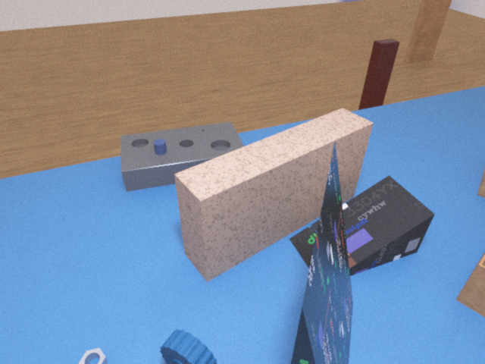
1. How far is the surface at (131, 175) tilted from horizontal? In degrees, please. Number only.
90
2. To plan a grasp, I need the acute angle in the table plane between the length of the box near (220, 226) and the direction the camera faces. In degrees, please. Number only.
53
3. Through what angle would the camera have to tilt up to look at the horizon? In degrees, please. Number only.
38
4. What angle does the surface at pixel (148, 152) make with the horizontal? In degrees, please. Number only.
0
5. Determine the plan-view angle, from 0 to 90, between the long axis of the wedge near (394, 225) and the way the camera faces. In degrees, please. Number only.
68
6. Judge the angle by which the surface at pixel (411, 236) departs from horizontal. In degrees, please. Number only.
90
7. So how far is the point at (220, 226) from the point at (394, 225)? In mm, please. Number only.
195
